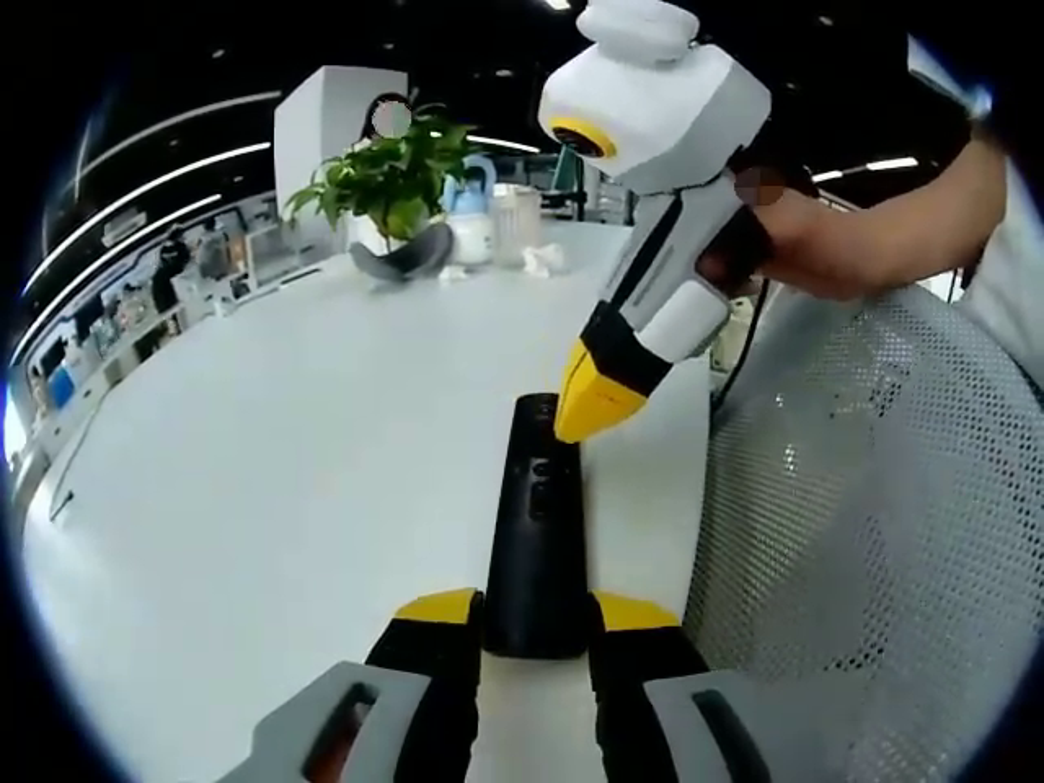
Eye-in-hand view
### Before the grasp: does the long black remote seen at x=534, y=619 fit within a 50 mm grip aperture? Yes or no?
yes

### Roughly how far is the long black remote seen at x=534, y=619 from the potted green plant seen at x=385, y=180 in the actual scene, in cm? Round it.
around 61 cm

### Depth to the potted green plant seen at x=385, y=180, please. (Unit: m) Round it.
around 0.42 m

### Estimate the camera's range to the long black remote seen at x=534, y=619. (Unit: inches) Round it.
around 4 in

